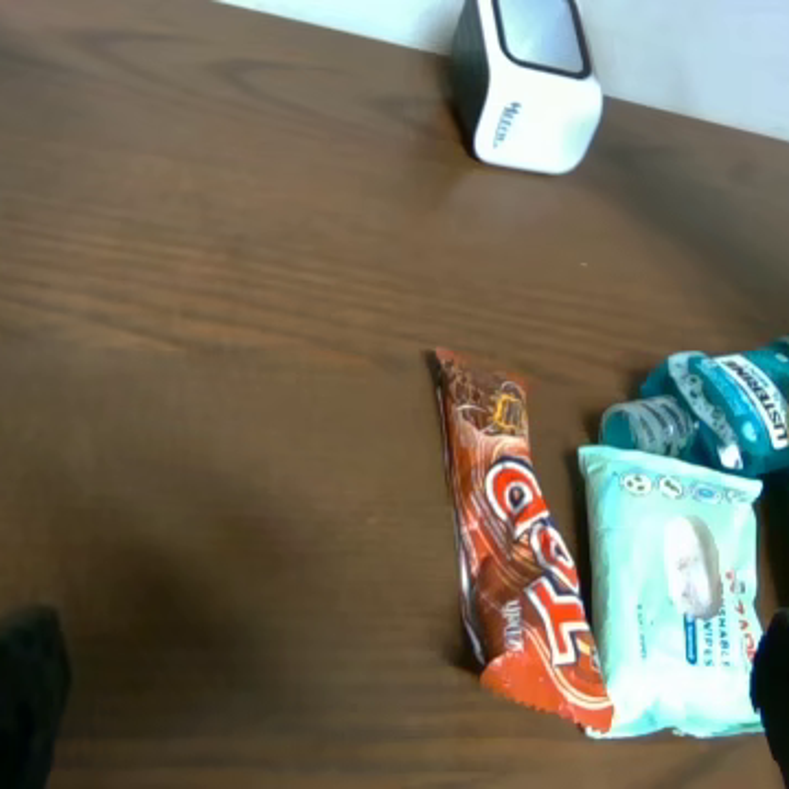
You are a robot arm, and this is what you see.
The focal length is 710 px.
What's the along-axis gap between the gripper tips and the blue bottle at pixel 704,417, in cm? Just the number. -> 23.3
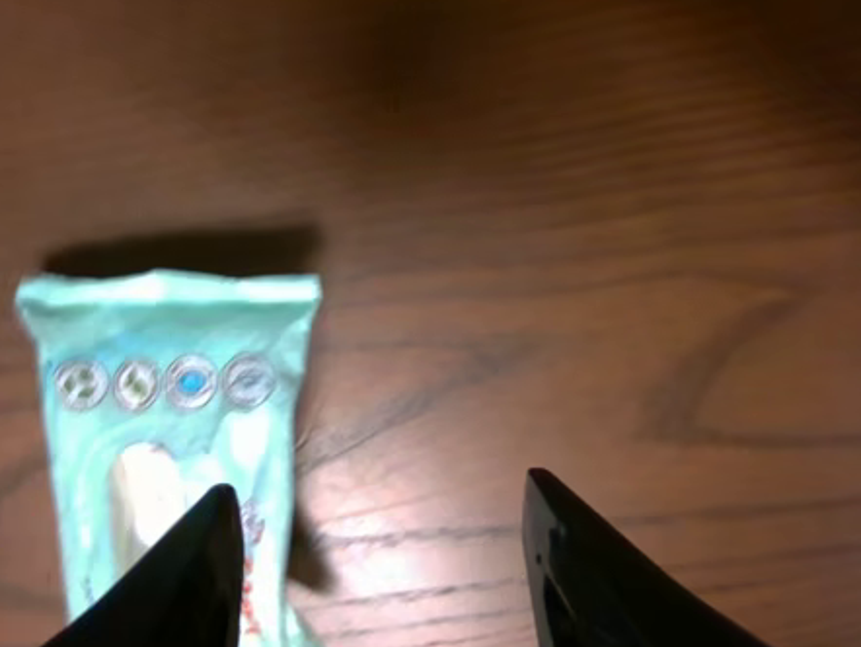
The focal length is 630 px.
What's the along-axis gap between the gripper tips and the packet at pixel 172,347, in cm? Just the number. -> 8.5
